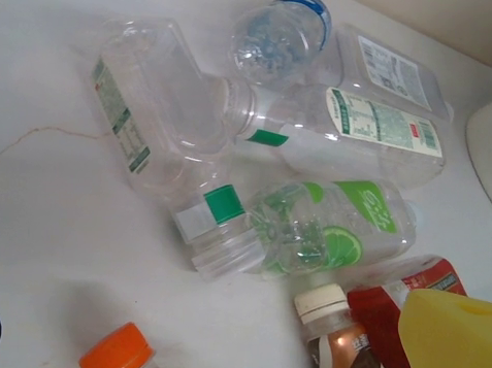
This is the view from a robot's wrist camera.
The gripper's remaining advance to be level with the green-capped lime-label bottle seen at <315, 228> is 128mm.
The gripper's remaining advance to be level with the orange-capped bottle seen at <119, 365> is 48mm.
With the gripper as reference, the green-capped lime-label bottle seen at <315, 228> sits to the right.
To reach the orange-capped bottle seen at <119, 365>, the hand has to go left.
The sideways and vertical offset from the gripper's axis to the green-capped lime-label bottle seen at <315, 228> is 70mm right and 67mm down.
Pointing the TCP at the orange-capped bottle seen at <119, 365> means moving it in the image down.
